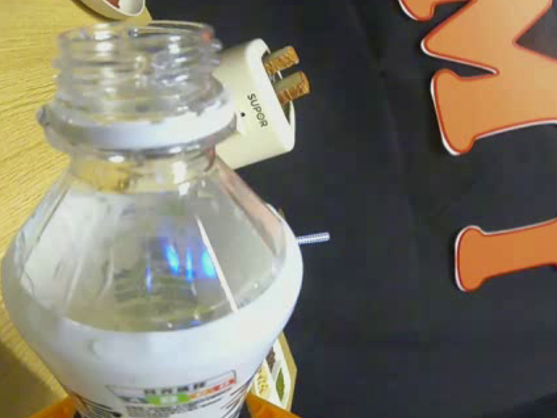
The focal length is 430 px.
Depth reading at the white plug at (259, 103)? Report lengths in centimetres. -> 38.0 cm
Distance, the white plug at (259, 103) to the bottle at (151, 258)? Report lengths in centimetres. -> 33.3 cm
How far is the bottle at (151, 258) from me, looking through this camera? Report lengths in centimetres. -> 6.9 cm
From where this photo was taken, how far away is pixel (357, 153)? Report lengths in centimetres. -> 66.6 cm
